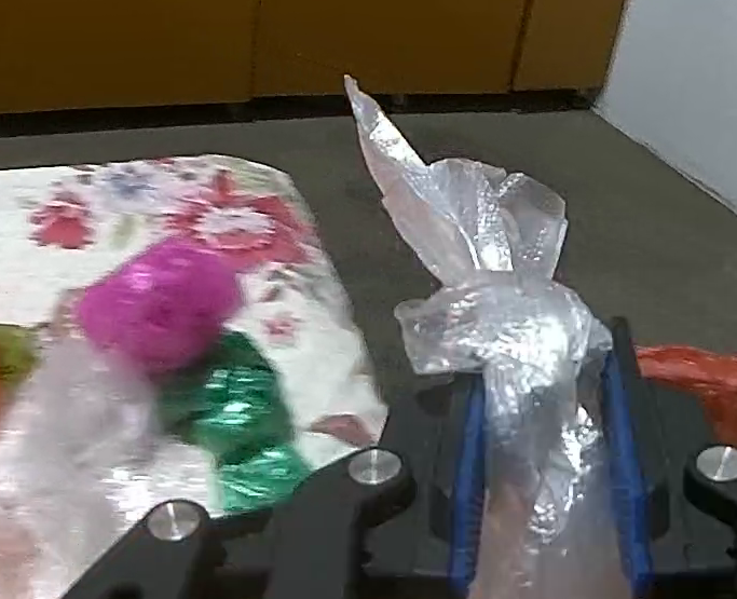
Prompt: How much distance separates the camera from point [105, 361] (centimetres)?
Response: It's roughly 29.4 centimetres from the lens.

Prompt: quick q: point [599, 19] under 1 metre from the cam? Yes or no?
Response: no

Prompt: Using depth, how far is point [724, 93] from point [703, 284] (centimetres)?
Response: My estimate is 62.8 centimetres.

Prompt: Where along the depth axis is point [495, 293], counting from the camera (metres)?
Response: About 0.116 metres from the camera.

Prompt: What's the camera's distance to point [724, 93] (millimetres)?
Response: It's 1559 millimetres away.

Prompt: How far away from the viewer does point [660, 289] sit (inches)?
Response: Approximately 51.4 inches.

